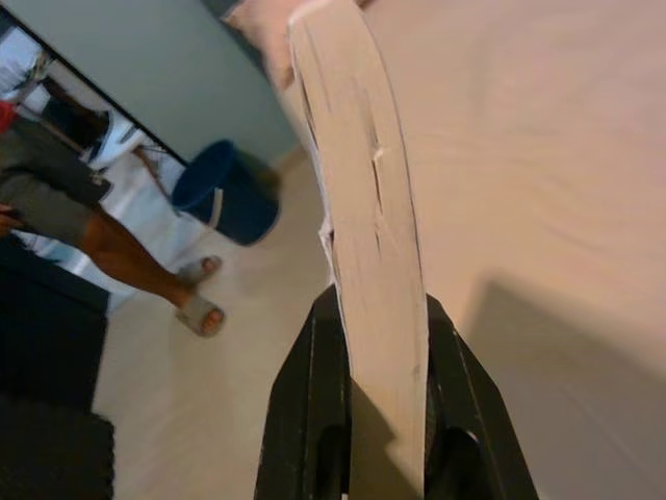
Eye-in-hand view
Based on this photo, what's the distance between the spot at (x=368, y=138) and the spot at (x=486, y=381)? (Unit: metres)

Around 0.045 metres, point to point.

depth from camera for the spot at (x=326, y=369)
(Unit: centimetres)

About 6.9 centimetres.

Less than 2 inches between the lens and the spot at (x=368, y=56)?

no

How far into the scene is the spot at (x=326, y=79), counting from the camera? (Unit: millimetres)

The camera is 74 millimetres from the spot at (x=326, y=79).

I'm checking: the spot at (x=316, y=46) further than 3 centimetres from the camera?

yes

